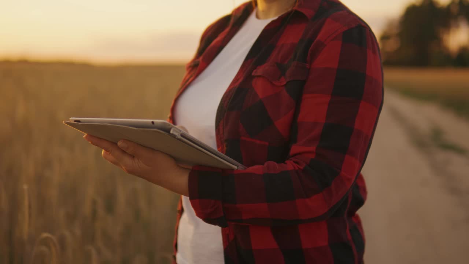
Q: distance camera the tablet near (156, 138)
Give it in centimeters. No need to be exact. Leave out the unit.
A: 87
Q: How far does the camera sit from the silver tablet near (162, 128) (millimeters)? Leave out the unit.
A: 849
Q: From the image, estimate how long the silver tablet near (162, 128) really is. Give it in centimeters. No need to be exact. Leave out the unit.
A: 25
